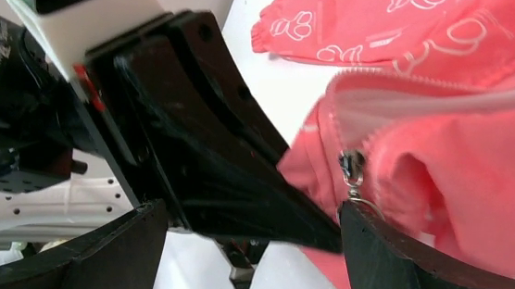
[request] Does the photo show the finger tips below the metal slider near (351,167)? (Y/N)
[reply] Y
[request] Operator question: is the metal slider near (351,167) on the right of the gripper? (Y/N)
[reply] Y
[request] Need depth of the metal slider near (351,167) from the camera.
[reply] about 14.1 cm
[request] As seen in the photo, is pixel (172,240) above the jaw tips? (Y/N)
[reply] N
